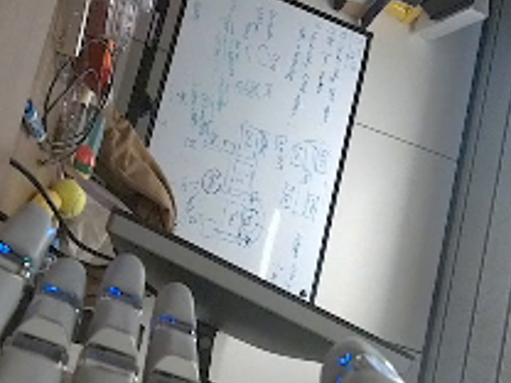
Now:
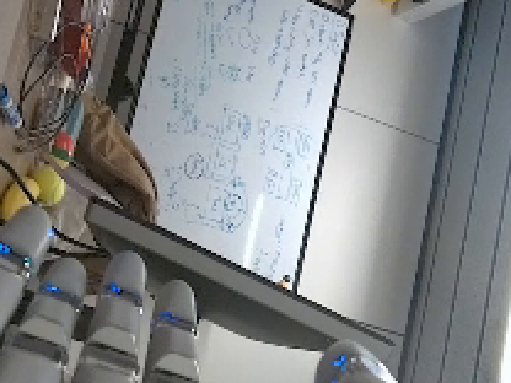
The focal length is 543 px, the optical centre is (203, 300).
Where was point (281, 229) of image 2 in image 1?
[298, 244]
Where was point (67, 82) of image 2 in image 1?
[89, 97]
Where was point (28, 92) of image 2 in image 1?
[52, 106]
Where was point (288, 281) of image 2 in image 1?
[304, 294]
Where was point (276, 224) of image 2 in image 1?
[293, 239]
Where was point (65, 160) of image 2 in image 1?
[85, 173]
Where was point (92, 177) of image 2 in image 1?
[111, 191]
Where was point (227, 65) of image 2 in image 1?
[245, 81]
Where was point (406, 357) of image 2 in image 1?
[424, 378]
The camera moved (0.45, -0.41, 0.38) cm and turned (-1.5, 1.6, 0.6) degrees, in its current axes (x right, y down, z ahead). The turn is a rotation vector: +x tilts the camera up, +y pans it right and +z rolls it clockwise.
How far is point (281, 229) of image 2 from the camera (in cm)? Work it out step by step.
Same point in image 1: (298, 244)
Lens distortion: small, but non-square pixels can throw off triangulation
Depth by eye ≈ 211.0 cm
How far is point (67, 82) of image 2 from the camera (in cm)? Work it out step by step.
Same point in image 1: (89, 97)
Lens distortion: small, but non-square pixels can throw off triangulation
Depth by eye ≈ 85.3 cm
